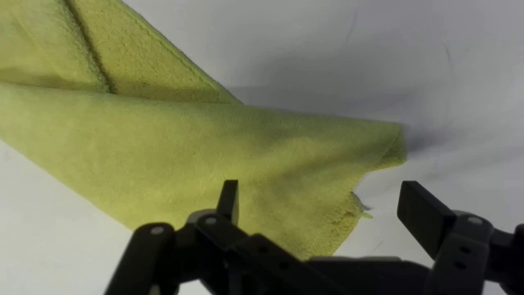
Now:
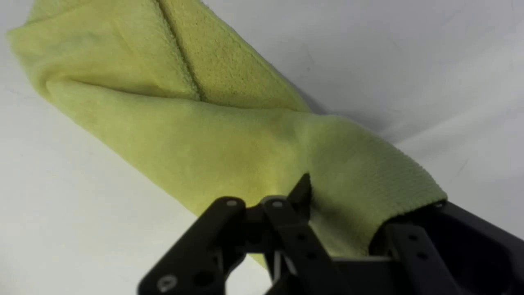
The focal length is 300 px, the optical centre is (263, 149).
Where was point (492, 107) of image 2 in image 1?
hidden
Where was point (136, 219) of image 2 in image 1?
[46, 235]
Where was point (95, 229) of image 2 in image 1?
[0, 236]
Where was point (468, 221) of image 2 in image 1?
on the gripper
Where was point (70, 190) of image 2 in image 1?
out of view
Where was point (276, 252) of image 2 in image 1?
on the gripper
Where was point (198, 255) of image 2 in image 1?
on the gripper
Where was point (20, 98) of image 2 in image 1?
out of view
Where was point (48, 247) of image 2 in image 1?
out of view
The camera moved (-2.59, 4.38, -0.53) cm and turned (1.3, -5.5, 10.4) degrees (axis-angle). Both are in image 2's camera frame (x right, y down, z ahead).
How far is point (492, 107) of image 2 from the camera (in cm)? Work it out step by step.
Match in image 1: hidden, so can't triangulate
Estimated depth ≈ 19.6 cm
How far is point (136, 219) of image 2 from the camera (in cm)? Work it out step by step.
Match in image 1: (46, 235)
Lens distortion: small
Corrected for the turn = (46, 235) rotated by (-1.3, 5.5, -10.4) degrees = (104, 271)
Shift in y = 271 - 219 = 52 px
Pixels from centre = 271 - 149 = 122 px
Depth = (focal length × move down - pixels from centre × move ahead) / shift = (300 × 4.38 - 122 × (-0.53)) / 52 = (1314 - (-64.66)) / 52 = 1378.66 / 52 = 26.5 cm
